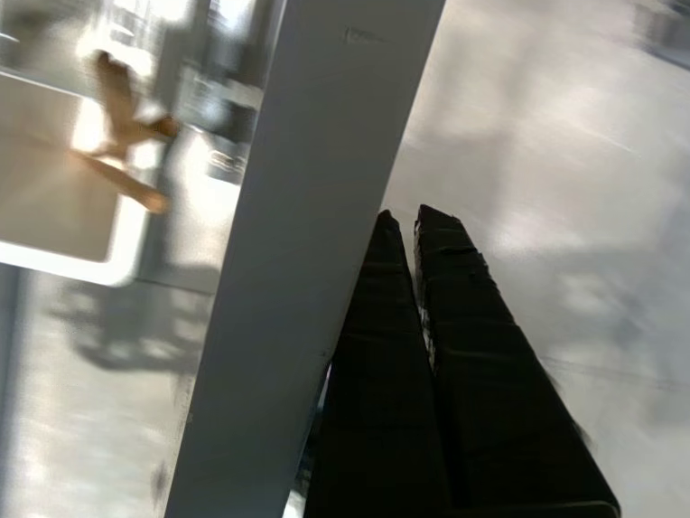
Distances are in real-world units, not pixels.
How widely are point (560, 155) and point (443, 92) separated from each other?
0.21 m

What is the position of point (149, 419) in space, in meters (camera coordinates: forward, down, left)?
(0.956, 0.260, 0.317)

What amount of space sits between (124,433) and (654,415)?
0.94 metres

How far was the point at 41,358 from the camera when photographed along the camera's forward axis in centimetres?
88.4

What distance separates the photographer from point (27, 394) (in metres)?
0.91

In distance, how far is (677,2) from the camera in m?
0.77

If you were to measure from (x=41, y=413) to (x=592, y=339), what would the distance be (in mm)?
908

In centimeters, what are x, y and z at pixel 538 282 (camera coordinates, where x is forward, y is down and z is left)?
(94.3, 3.8, -31.2)

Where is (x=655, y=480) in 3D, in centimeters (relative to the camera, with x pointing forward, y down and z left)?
(110.9, 42.9, -60.0)

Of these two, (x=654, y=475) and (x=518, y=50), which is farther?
(x=654, y=475)

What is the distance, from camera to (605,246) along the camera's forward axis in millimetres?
935

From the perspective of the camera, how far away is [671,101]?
2.823 ft

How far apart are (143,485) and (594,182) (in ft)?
2.89

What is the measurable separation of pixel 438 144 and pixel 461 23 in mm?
162

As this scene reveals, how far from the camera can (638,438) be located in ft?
3.54

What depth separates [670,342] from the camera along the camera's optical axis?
3.345ft

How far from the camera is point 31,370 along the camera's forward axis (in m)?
0.89

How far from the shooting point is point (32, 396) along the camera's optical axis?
90.7cm

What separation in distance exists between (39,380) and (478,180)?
72.5 centimetres
